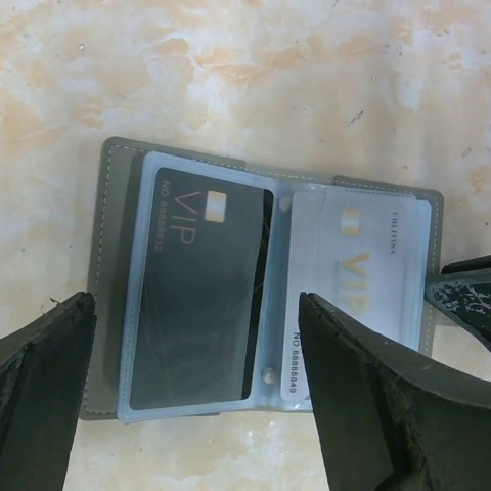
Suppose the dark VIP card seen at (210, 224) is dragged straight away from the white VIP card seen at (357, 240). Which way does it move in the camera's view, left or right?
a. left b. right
a
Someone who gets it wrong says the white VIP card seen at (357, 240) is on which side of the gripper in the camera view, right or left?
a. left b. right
a
